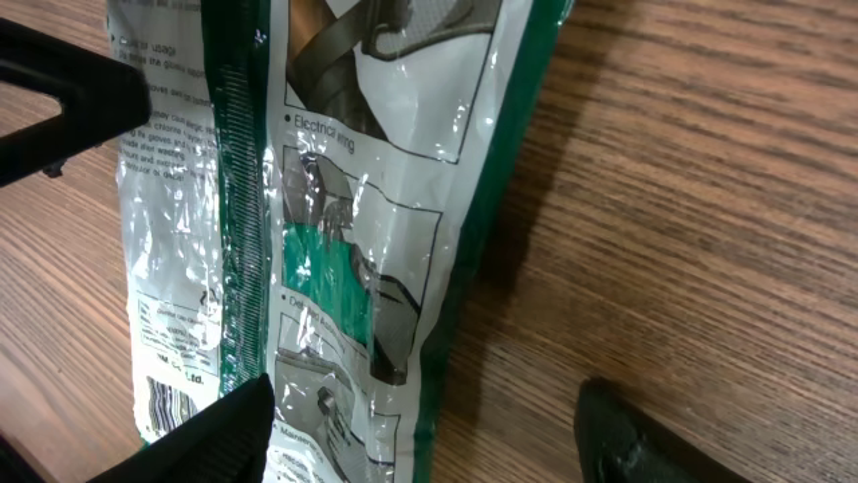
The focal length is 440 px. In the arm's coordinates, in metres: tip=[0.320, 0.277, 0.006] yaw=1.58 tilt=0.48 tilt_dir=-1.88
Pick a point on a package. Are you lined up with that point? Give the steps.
Package: at (317, 160)
Where the gripper would land: (424, 399)
Error right in the picture ≈ -0.026 m
Error up in the picture ≈ 0.051 m
Picture right, in the arm's axes = (cos(yaw), sin(yaw)) = (cos(1.58), sin(1.58)) = (-0.009, 1.000)
Picture up, in the arm's axes = (-sin(yaw), cos(yaw)) = (-1.000, -0.009)
Move = error right × picture right + error up × picture up = -0.026 × (-0.009, 1.000) + 0.051 × (-1.000, -0.009) = (-0.051, -0.026) m
New position = tip + move = (0.320, 0.277) + (-0.051, -0.026) = (0.269, 0.251) m
Length of the move = √((-0.051)² + (-0.026)²) = 0.057 m
Lined up (within 0.02 m)? 0.057 ≥ 0.02, so no
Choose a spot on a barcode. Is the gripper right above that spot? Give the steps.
Barcode: at (170, 407)
Where the gripper would land: (424, 399)
Error right in the picture ≈ -0.112 m
Error up in the picture ≈ -0.046 m
Picture right, in the arm's axes = (cos(yaw), sin(yaw)) = (cos(1.58), sin(1.58)) = (-0.009, 1.000)
Picture up, in the arm's axes = (-sin(yaw), cos(yaw)) = (-1.000, -0.009)
Move = error right × picture right + error up × picture up = -0.112 × (-0.009, 1.000) + (-0.046) × (-1.000, -0.009) = (0.047, -0.112) m
New position = tip + move = (0.320, 0.277) + (0.047, -0.112) = (0.367, 0.165) m
Length of the move = √(0.047² + (-0.112)²) = 0.121 m
Lined up (within 0.02 m)? 0.121 ≥ 0.02, so no
